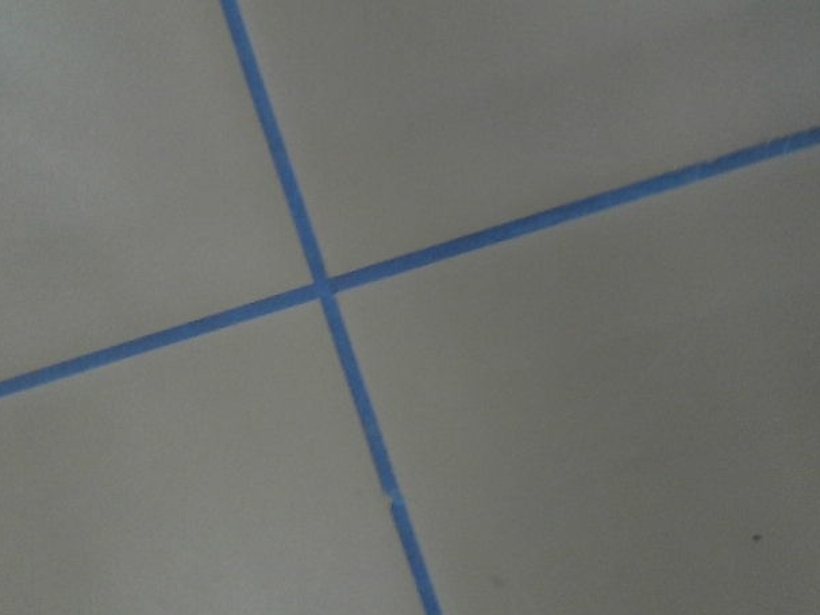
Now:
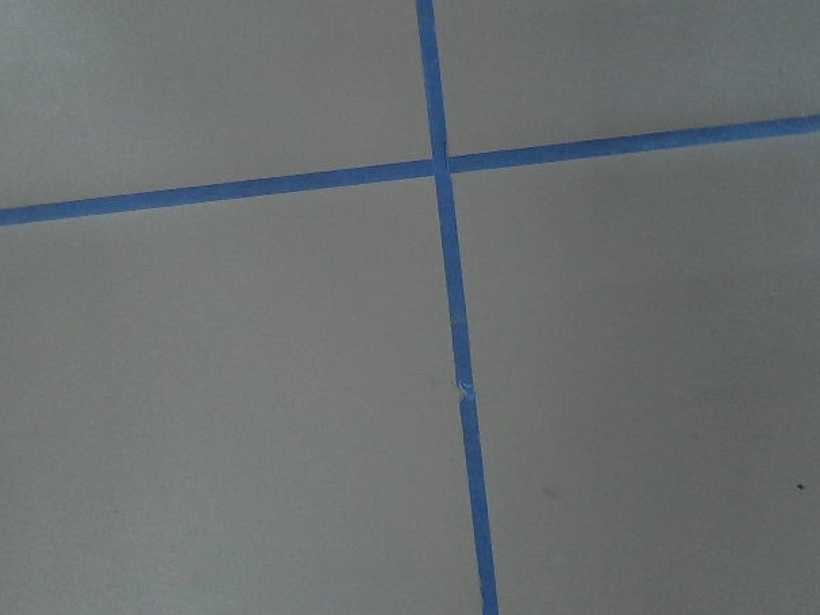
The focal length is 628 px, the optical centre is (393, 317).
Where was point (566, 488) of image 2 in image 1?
[512, 575]
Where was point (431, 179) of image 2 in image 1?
[316, 302]
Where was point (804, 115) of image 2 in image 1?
[676, 162]
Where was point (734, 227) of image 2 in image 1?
[626, 289]
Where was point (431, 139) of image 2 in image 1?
[309, 265]
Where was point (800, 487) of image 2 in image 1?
[755, 538]
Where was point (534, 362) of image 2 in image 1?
[454, 459]
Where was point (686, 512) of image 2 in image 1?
[638, 580]
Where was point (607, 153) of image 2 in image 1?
[482, 242]
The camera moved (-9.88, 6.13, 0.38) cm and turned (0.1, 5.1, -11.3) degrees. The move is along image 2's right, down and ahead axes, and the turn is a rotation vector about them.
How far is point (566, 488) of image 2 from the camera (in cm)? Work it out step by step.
Same point in image 1: (512, 575)
Lens distortion: small
With the camera's turn undone = (512, 575) rotated by (-0.1, -5.1, 11.3) degrees = (403, 587)
Shift in x = 403 - 566 = -163 px
Pixels from centre = 403 - 393 = 10 px
Depth = (focal length * move right - pixels from centre * move ahead) / shift = (628 * (-9.88) - 10 * 0.38) / (-163) = (-6204.64 - 3.8) / (-163) = -6208.44 / (-163) = 38.1 cm
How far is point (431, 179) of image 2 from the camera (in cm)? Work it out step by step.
Same point in image 1: (316, 302)
Lens distortion: small
With the camera's turn undone = (316, 302) rotated by (-0.1, -5.1, 11.3) degrees = (263, 282)
Shift in x = 263 - 431 = -168 px
Pixels from centre = 263 - 393 = -130 px
Depth = (focal length * move right - pixels from centre * move ahead) / shift = (628 * (-9.88) - (-130) * 0.38) / (-168) = (-6204.64 - (-49.4)) / (-168) = -6155.24 / (-168) = 36.6 cm
